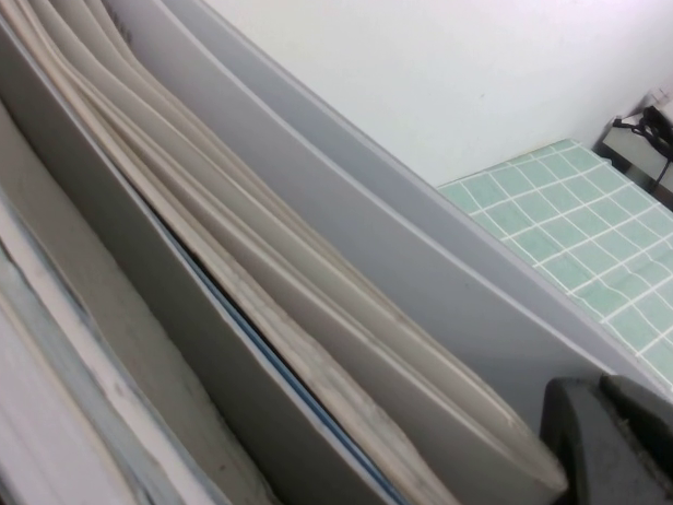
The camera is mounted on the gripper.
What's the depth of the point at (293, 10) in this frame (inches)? That's 16.6 in.
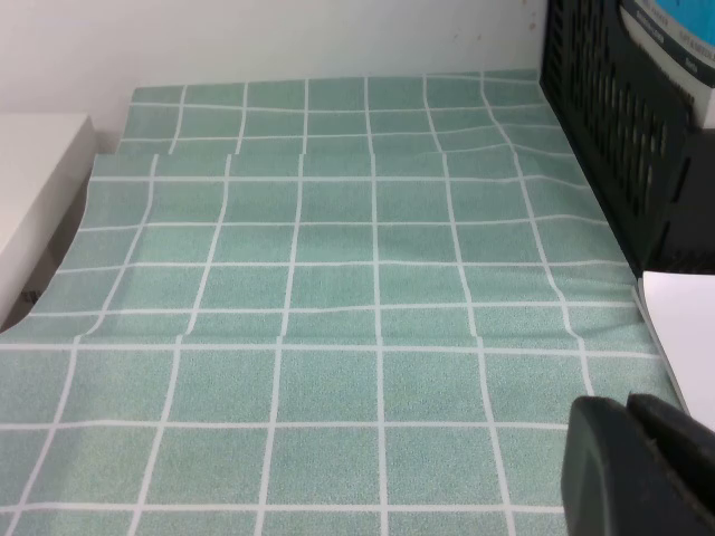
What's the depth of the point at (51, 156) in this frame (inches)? That's 19.6 in.
